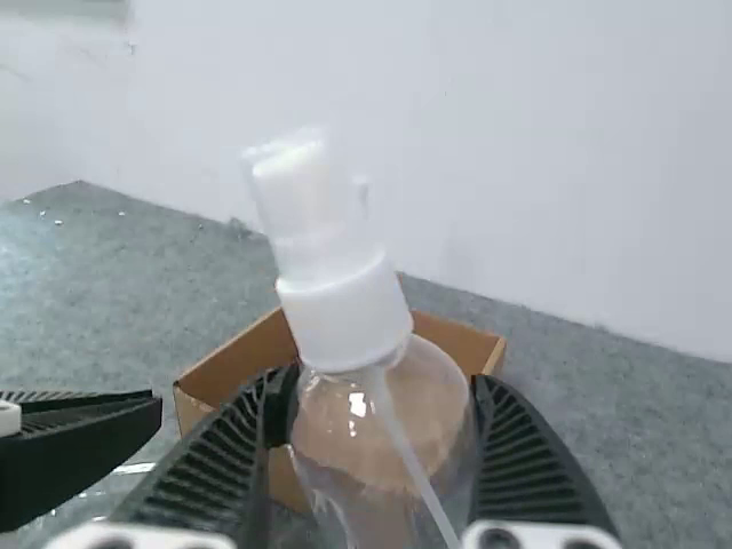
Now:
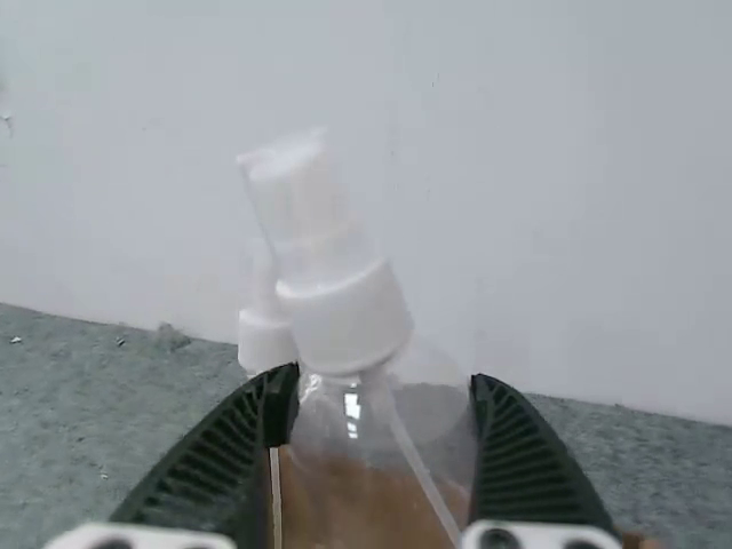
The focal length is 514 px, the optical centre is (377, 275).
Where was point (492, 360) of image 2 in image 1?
[453, 267]
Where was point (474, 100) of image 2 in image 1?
[470, 103]
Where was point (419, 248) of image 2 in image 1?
[422, 190]
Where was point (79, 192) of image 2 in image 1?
[184, 114]
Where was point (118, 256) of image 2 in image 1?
[206, 165]
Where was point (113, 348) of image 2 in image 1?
[196, 230]
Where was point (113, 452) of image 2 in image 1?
[215, 290]
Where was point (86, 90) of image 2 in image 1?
[204, 43]
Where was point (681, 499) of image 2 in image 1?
[545, 349]
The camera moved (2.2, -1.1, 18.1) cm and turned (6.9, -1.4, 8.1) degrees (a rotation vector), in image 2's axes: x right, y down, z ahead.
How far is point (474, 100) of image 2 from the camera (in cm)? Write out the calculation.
In image 1: (470, 103)
Lens distortion: small
Corrected for the turn = (470, 103) rotated by (-6.9, 1.4, -8.1) degrees = (459, 157)
Shift in y = 157 − 100 = 57 px
Pixels from centre = 157 − 275 = -118 px
Depth = (focal length × move down − pixels from centre × move ahead) / shift = (514 × (-1.1) − (-118) × 18.1) / 57 = (-565.4 − (-2135.8)) / 57 = 1570.4 / 57 = 27.6 cm
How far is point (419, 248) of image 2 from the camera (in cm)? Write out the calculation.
In image 1: (422, 190)
Lens distortion: small
Corrected for the turn = (422, 190) rotated by (-6.9, 1.4, -8.1) degrees = (426, 246)
Shift in x = 426 − 419 = 7 px, too small to triangulate
Estimated depth ≈ 31.6 cm
